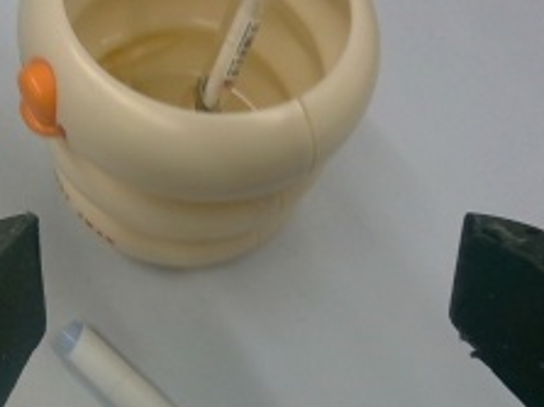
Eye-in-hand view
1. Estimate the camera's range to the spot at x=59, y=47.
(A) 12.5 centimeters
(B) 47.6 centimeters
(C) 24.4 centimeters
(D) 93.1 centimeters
A
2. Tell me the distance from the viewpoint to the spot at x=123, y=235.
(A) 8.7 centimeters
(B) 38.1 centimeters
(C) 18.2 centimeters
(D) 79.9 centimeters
C
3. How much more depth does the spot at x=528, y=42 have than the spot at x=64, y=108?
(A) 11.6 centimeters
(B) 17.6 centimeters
B
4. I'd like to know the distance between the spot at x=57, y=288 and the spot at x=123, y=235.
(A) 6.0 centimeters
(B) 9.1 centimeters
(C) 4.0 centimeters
C
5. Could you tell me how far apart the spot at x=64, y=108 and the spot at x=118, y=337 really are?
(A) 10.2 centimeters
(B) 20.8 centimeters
A
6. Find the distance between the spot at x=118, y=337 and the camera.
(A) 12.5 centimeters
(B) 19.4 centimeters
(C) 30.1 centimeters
B
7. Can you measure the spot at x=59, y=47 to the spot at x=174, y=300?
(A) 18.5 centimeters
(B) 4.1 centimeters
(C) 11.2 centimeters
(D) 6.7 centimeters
C
